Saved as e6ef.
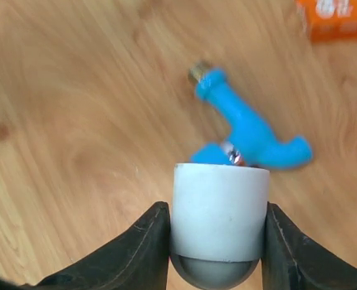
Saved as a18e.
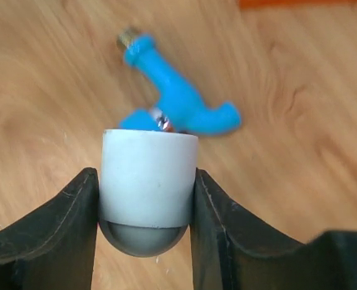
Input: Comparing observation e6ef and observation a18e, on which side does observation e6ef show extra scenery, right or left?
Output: left
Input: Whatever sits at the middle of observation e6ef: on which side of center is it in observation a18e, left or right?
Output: left
